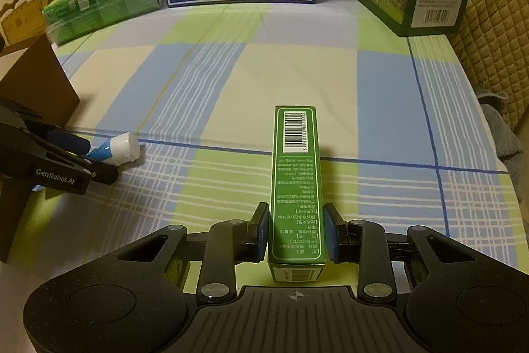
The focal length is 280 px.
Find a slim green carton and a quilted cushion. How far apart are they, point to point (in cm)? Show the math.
Slim green carton: pixel (295, 241), depth ~ 12.1 cm
Quilted cushion: pixel (503, 45), depth ~ 48.6 cm
Offset across the image ~ 55.5 cm
Depth offset = 48.6 - 12.1 = 36.5 cm
Distance = sqrt(offset across the image**2 + depth offset**2) = sqrt(55.5**2 + 36.5**2) = 66.4 cm
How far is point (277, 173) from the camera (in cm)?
14.2
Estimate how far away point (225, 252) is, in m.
0.075
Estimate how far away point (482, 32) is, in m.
0.481
